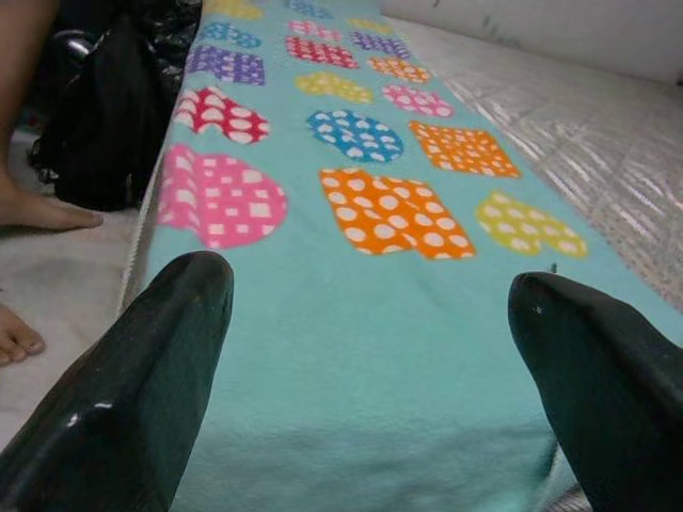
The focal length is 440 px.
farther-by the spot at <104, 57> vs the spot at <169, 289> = 26.8 in.
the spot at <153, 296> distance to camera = 3.0 in.
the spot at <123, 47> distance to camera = 30.3 in.
